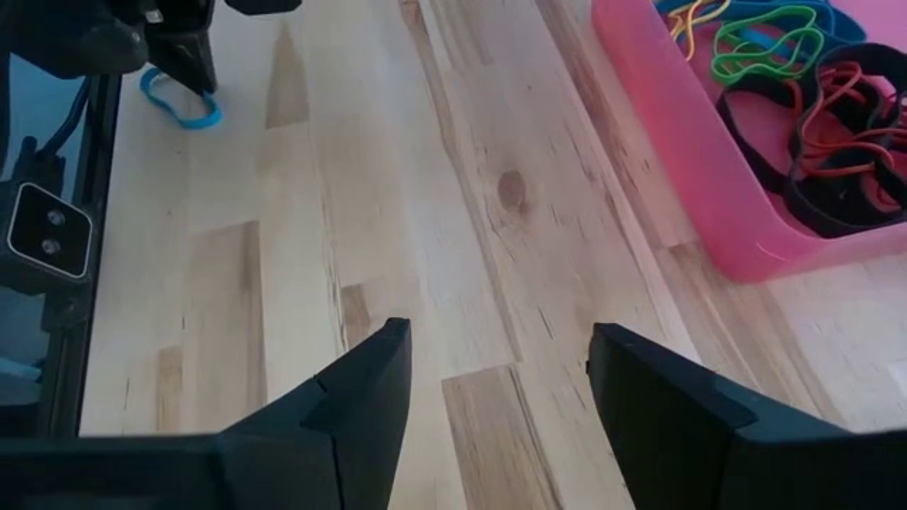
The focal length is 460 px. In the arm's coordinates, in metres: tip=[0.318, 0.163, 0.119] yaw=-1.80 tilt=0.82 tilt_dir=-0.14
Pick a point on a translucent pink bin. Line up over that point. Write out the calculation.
Translucent pink bin: pixel (760, 247)
Where the gripper would land: (509, 410)
Error right in the image ≈ 0.116 m
Error up in the image ≈ 0.065 m
Image right, in the arm's axes = (cos(yaw), sin(yaw)) = (cos(-1.80), sin(-1.80)) = (-0.227, -0.974)
Image up, in the arm's axes = (-sin(yaw), cos(yaw)) = (0.974, -0.227)
Move = error right × image right + error up × image up = 0.116 × (-0.227, -0.974) + 0.065 × (0.974, -0.227) = (0.037, -0.128) m
Target = tip + move = (0.318, 0.163) + (0.037, -0.128) = (0.355, 0.035) m
Distance to move = √(0.037² + (-0.128)²) = 0.133 m
Lined up before moving (within 0.02 m)? 0.133 ≥ 0.02, so no
